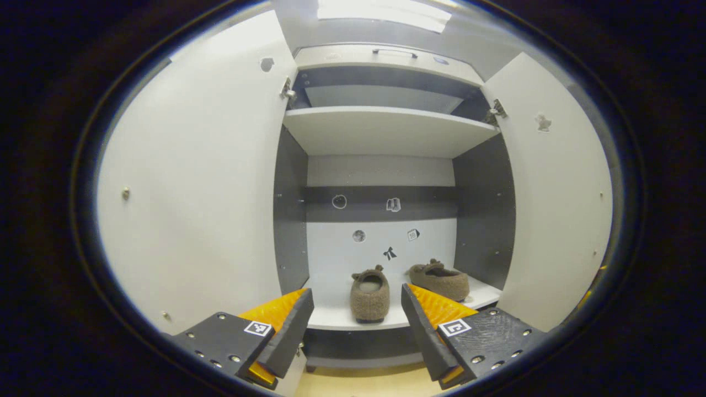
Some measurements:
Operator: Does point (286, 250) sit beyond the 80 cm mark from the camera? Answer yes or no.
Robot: No
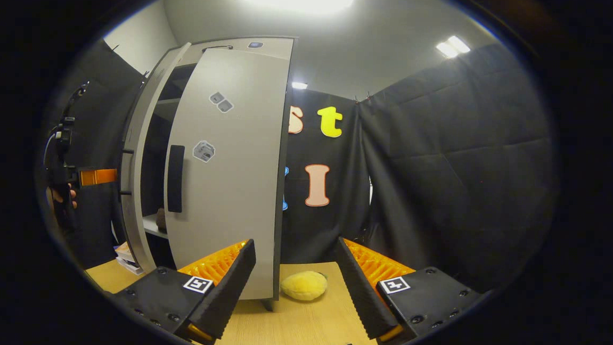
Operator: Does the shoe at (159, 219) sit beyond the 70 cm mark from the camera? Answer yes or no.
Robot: No
